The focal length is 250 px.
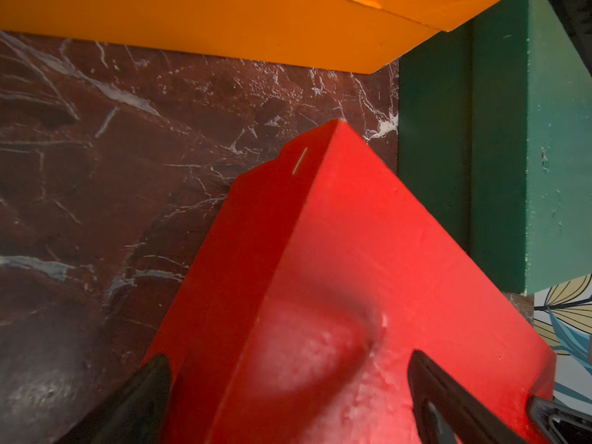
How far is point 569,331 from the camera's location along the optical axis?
58.5 cm

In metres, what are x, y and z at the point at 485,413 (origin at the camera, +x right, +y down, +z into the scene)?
(0.049, 0.047, 0.067)

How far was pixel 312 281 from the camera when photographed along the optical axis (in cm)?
9.7

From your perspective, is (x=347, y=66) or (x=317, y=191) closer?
(x=317, y=191)

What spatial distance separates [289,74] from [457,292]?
20.5 centimetres

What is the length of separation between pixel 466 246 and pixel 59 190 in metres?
0.315

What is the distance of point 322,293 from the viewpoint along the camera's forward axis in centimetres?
9.9

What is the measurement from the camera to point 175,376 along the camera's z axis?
0.101m

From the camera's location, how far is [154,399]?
3.21 inches

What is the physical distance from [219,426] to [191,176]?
0.469 feet

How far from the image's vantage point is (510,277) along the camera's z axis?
0.212m

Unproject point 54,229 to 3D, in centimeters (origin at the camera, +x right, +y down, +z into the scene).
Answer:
(-13.5, 0.4, 13.5)

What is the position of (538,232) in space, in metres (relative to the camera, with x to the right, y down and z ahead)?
(0.210, 0.008, 0.222)

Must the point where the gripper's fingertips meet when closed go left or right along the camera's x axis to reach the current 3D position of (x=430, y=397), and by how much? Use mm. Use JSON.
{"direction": "right", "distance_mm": 46}

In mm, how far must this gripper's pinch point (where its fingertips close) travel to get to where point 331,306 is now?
26

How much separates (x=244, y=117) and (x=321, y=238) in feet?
0.453

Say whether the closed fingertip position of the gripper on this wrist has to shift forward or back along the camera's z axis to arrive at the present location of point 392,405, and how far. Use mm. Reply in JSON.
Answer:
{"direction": "forward", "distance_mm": 25}

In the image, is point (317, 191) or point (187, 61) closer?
point (317, 191)

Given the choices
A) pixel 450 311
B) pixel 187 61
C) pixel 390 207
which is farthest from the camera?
pixel 187 61

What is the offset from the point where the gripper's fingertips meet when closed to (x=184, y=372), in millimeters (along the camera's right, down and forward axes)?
(-41, 5, 0)

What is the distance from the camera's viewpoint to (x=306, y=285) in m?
0.095

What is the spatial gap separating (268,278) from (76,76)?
16.1 centimetres

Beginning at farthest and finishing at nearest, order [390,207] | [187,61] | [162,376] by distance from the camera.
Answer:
[187,61] → [390,207] → [162,376]

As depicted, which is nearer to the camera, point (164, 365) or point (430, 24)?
point (164, 365)

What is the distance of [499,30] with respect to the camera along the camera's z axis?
241 mm

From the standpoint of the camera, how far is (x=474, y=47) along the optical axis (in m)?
0.256

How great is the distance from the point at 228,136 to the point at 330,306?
0.145 m
